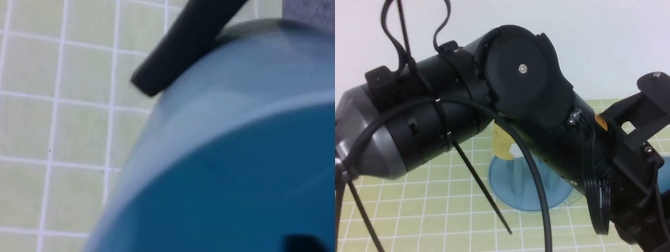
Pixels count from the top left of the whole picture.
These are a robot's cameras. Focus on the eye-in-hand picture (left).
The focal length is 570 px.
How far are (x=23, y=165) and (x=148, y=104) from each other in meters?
0.11

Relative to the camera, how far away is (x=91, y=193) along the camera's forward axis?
41.4 centimetres

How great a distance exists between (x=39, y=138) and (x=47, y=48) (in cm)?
7.3

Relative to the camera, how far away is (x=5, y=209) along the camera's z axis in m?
0.39

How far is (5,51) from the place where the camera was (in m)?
0.43

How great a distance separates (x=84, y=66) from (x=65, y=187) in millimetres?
97

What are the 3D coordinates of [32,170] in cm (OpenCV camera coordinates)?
(-9.6, 3.1, 40.8)

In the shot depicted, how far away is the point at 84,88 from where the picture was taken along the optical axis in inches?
17.30

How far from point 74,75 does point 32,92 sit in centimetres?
3.5

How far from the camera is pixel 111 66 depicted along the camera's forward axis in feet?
1.48

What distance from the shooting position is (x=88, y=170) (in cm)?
41.9

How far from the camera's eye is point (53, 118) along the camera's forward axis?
425 millimetres

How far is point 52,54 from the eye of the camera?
44.1cm

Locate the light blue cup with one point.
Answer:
[276,210]

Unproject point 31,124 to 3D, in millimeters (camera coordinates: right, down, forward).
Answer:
(-99, -1, 418)
